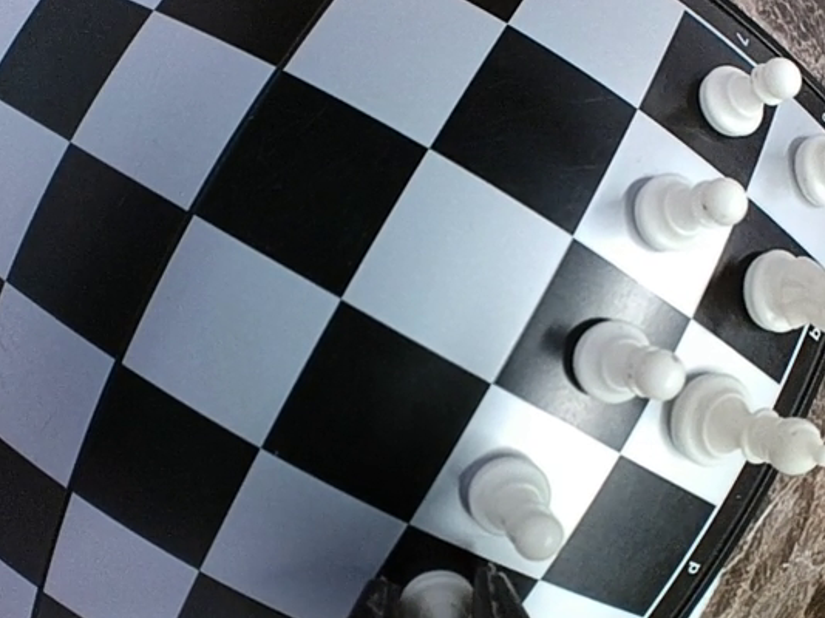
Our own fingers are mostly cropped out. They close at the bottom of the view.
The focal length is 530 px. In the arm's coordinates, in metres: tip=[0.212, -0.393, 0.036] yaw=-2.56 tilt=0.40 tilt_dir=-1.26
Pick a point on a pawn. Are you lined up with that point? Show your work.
Pawn: pixel (736, 98)
Going straight down, the gripper lands at: (438, 598)
Gap right in the picture ≈ 0.063 m
Gap up in the picture ≈ 0.098 m
Picture right, in the arm's axes = (cos(yaw), sin(yaw)) = (cos(-2.56), sin(-2.56)) = (-0.836, -0.549)
Picture up, in the arm's axes = (-sin(yaw), cos(yaw)) = (0.549, -0.836)
Move = gap right * picture right + gap up * picture up = 0.063 * (-0.836, -0.549) + 0.098 * (0.549, -0.836) = (0.001, -0.117) m
Target = tip + move = (0.212, -0.393) + (0.001, -0.117) = (0.213, -0.510) m
Distance to move = sqrt(0.001^2 + (-0.117)^2) = 0.117 m
Lined up (within 0.02 m)? 0.117 >= 0.02, so no
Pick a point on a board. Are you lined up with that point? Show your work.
Board: pixel (289, 234)
Going straight down, the gripper lands at: (438, 598)
Gap right in the picture ≈ -0.026 m
Gap up in the picture ≈ 0.068 m
Picture right, in the arm's axes = (cos(yaw), sin(yaw)) = (cos(-2.56), sin(-2.56)) = (-0.836, -0.549)
Picture up, in the arm's axes = (-sin(yaw), cos(yaw)) = (0.549, -0.836)
Move = gap right * picture right + gap up * picture up = -0.026 * (-0.836, -0.549) + 0.068 * (0.549, -0.836) = (0.059, -0.043) m
Target = tip + move = (0.212, -0.393) + (0.059, -0.043) = (0.271, -0.436) m
Distance to move = sqrt(0.059^2 + (-0.043)^2) = 0.073 m
Lined up (within 0.02 m)? 0.073 >= 0.02, so no
